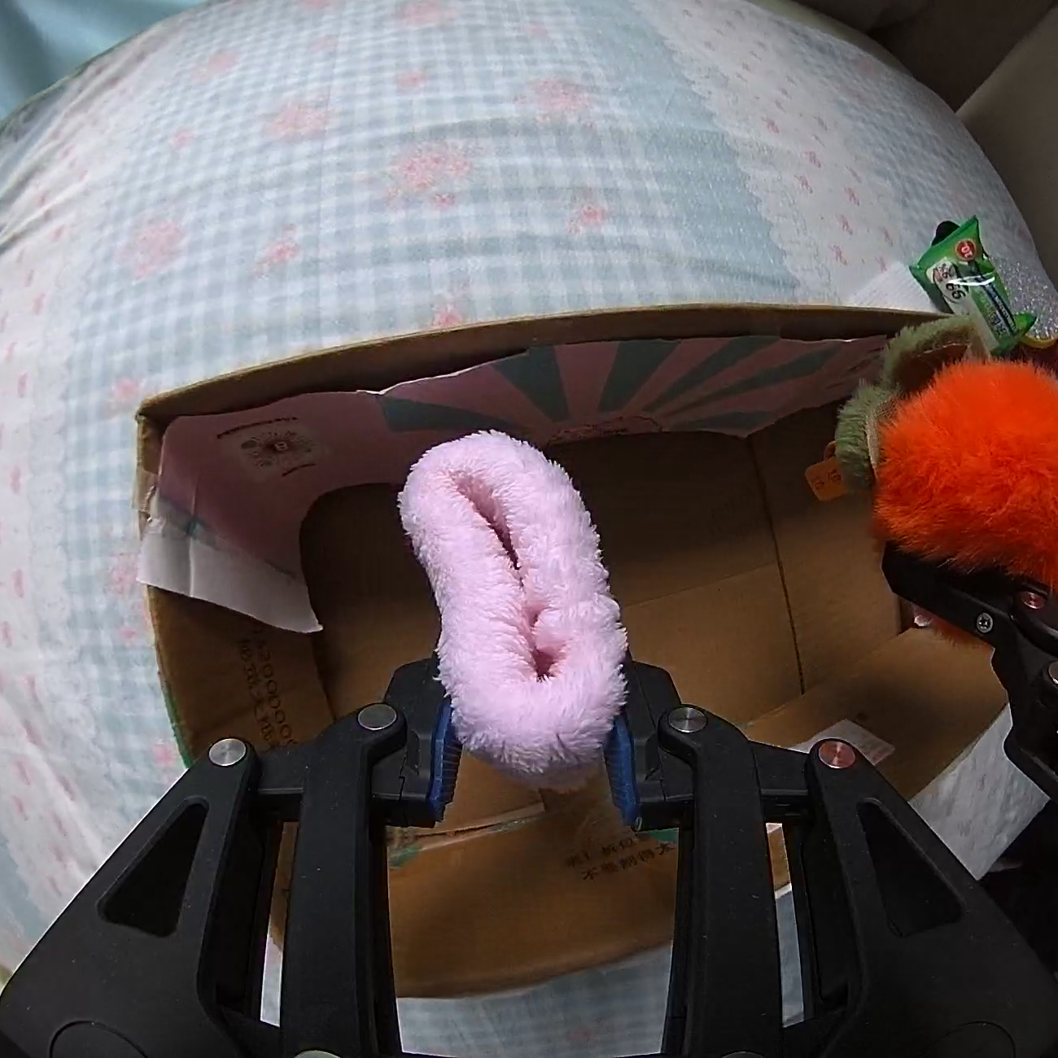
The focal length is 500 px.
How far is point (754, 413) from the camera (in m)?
0.199
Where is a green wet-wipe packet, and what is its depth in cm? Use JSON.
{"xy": [937, 273], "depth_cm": 24.8}
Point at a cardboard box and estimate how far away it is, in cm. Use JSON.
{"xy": [747, 585], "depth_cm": 21.5}
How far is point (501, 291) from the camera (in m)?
0.223
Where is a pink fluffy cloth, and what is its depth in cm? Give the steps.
Location: (499, 526)
Edge pixels: (441, 630), (608, 589)
Size in pixels = sqrt((608 - 441)**2 + (630 - 589)**2) = 172 px
Physical size ~ 3.2 cm
Depth = focal length * physical size / size in pixels = 500 * 3.2 / 172 = 9.3 cm
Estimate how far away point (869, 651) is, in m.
0.219
